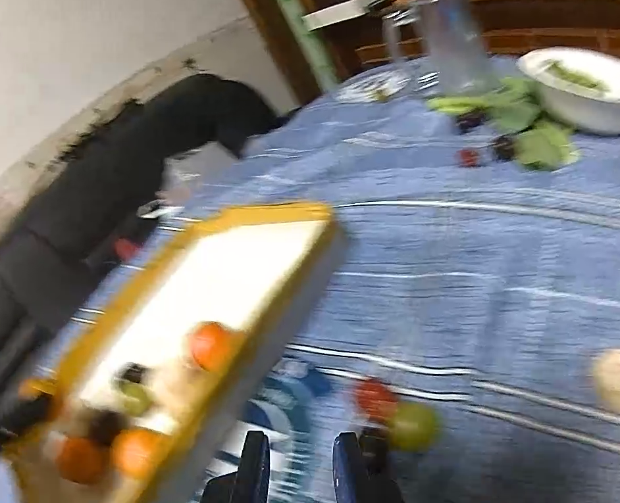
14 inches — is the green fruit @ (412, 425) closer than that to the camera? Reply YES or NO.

YES.

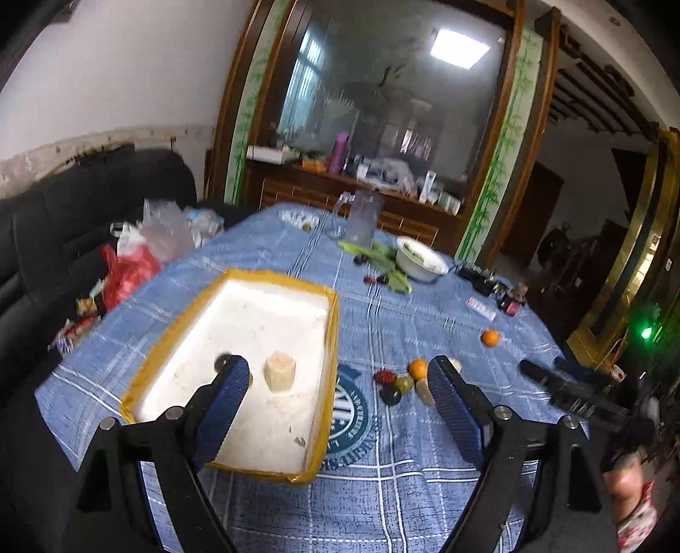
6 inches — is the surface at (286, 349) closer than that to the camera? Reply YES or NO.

NO.

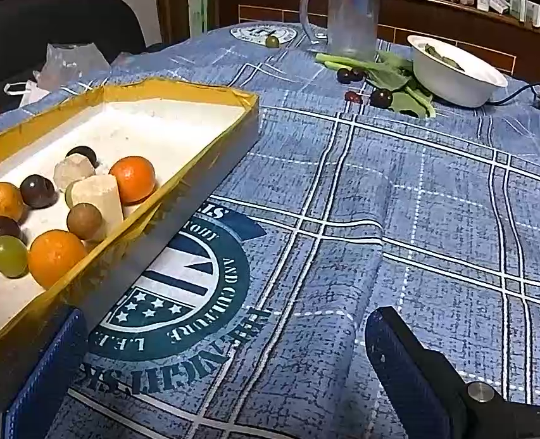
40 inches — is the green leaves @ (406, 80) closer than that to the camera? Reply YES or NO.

YES.

